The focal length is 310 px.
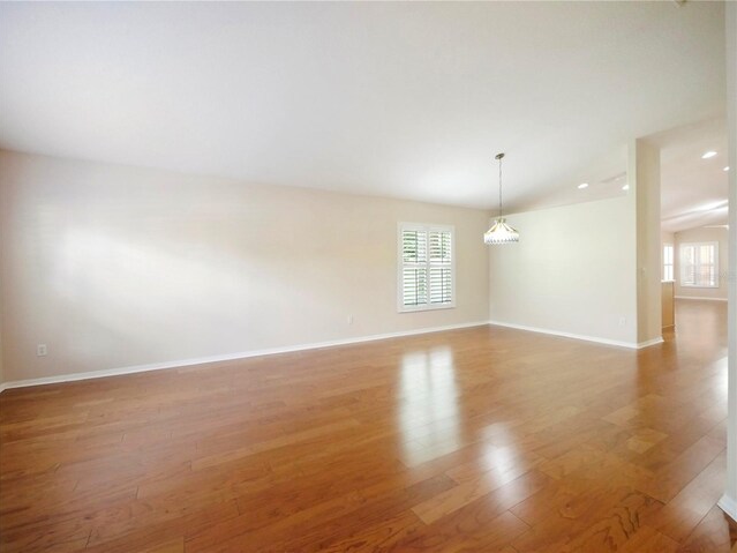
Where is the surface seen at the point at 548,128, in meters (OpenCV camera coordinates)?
(2.34, -1.92, 4.02)

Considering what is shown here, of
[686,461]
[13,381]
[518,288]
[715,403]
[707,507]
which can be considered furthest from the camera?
[518,288]

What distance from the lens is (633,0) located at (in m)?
2.42

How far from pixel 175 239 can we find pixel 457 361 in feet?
13.3

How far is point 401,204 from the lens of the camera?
19.2 feet

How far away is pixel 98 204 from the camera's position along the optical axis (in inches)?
145

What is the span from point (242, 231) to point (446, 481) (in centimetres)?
397

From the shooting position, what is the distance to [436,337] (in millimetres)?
5635

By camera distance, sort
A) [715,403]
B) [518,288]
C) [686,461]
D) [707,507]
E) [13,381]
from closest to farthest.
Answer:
1. [707,507]
2. [686,461]
3. [715,403]
4. [13,381]
5. [518,288]

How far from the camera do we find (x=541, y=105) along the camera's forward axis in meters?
3.54

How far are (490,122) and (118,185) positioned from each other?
4607mm

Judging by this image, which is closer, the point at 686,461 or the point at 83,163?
the point at 686,461

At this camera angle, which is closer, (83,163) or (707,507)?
(707,507)

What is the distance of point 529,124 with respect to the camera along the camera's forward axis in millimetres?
3875

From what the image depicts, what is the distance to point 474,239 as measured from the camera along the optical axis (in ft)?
22.3

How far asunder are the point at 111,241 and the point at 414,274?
15.1 ft

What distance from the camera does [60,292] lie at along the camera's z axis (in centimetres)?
352

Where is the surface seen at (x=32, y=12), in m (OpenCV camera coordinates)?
(-2.18, -1.72, 2.01)

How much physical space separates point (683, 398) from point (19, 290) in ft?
22.2

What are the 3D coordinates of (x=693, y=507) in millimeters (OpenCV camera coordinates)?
(1646, 1167, 1568)

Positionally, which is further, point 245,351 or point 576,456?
point 245,351

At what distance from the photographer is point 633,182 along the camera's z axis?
15.0ft

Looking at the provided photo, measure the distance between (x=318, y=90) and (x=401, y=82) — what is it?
2.63 ft
